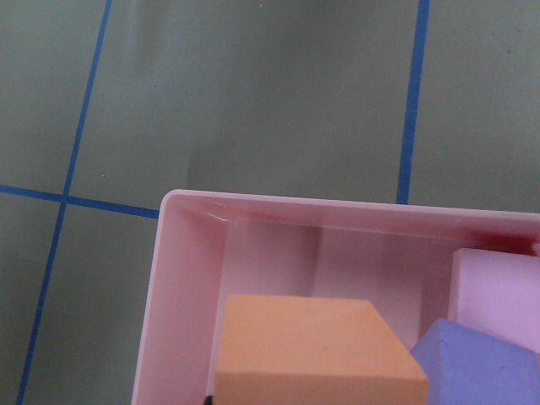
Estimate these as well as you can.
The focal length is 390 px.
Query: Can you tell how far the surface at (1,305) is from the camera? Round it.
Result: It's about 51 cm away.
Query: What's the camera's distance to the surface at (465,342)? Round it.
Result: Close to 24 cm.
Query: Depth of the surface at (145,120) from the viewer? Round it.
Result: 47 cm or so.
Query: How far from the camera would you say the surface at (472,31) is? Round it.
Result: It's about 35 cm away.
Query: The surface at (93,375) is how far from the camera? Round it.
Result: About 44 cm.
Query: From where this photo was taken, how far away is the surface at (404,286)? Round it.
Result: Maybe 33 cm.
